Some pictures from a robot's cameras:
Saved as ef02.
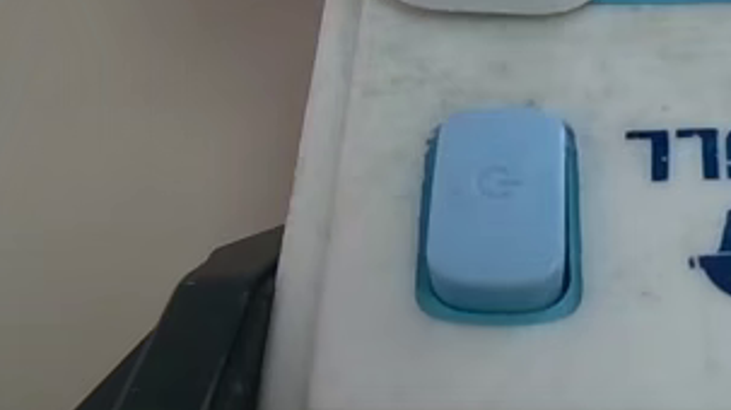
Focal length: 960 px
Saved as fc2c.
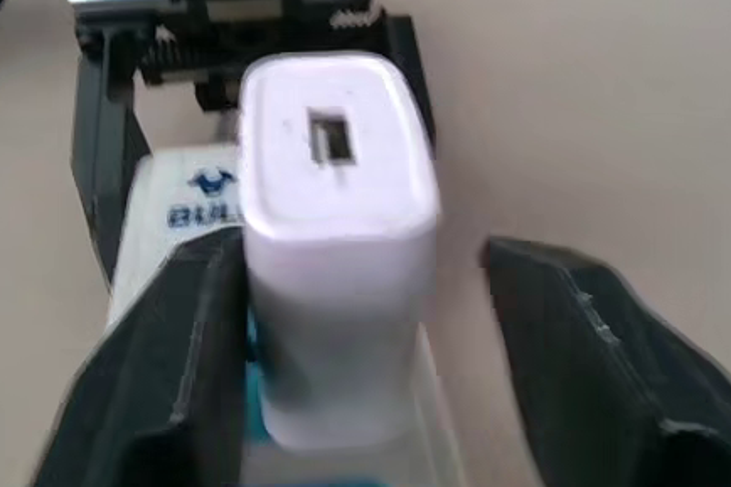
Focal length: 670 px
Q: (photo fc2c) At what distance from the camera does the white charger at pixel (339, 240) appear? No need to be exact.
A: 3in.
